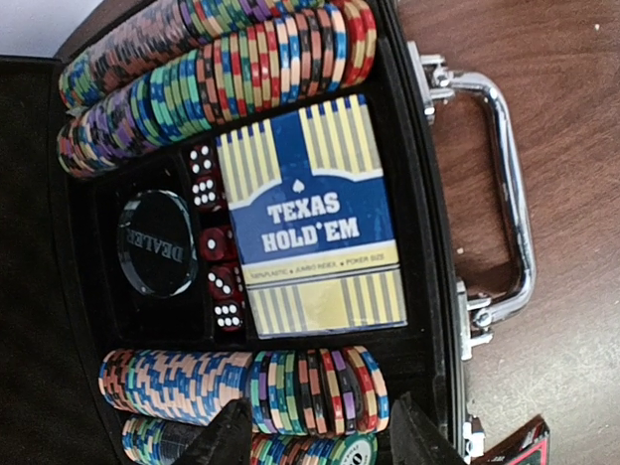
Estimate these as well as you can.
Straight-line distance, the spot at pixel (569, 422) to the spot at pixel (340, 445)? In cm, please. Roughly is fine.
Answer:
about 13cm
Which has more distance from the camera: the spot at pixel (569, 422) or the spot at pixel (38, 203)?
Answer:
the spot at pixel (38, 203)
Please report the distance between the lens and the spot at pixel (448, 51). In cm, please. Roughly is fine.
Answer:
about 13cm
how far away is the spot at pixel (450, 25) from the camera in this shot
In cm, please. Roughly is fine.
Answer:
about 13cm
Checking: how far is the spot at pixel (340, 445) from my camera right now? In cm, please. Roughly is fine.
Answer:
about 13cm
